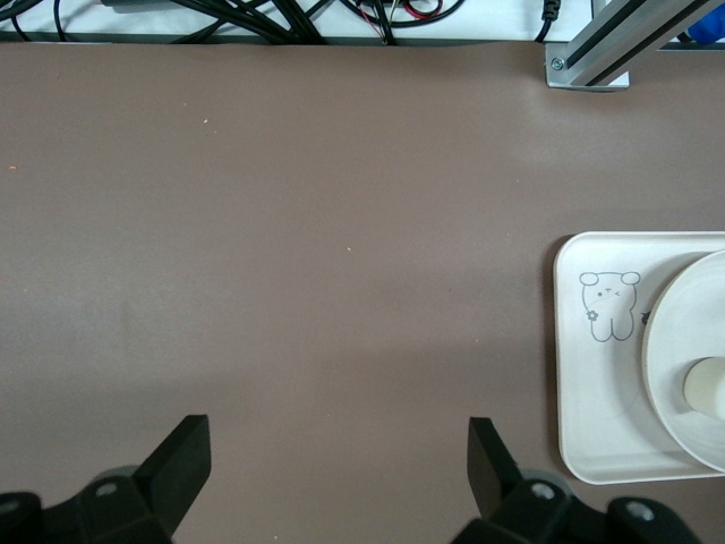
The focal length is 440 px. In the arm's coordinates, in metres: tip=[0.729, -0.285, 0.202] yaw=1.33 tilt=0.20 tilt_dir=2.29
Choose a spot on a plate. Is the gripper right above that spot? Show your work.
Plate: at (685, 331)
Where the gripper would land: (325, 371)
Error right in the image ≈ 0.332 m
Error up in the image ≈ 0.025 m
Image right, in the arm's axes = (cos(yaw), sin(yaw)) = (cos(1.33), sin(1.33)) = (0.238, 0.971)
Image up, in the arm's axes = (-sin(yaw), cos(yaw)) = (-0.971, 0.238)
Move = error right × image right + error up × image up = 0.332 × (0.238, 0.971) + 0.025 × (-0.971, 0.238) = (0.055, 0.328) m
Goal = tip + move = (0.729, -0.285) + (0.055, 0.328) = (0.784, 0.043) m
Distance to move = √(0.055² + 0.328²) = 0.333 m
Lined up (within 0.02 m)? 0.333 ≥ 0.02, so no
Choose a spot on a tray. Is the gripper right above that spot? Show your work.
Tray: at (615, 441)
Where the gripper would land: (325, 371)
Error right in the image ≈ 0.258 m
Error up in the image ≈ -0.072 m
Image right, in the arm's axes = (cos(yaw), sin(yaw)) = (cos(1.33), sin(1.33)) = (0.238, 0.971)
Image up, in the arm's axes = (-sin(yaw), cos(yaw)) = (-0.971, 0.238)
Move = error right × image right + error up × image up = 0.258 × (0.238, 0.971) + (-0.072) × (-0.971, 0.238) = (0.131, 0.233) m
Goal = tip + move = (0.729, -0.285) + (0.131, 0.233) = (0.860, -0.052) m
Distance to move = √(0.131² + 0.233²) = 0.267 m
Lined up (within 0.02 m)? 0.267 ≥ 0.02, so no
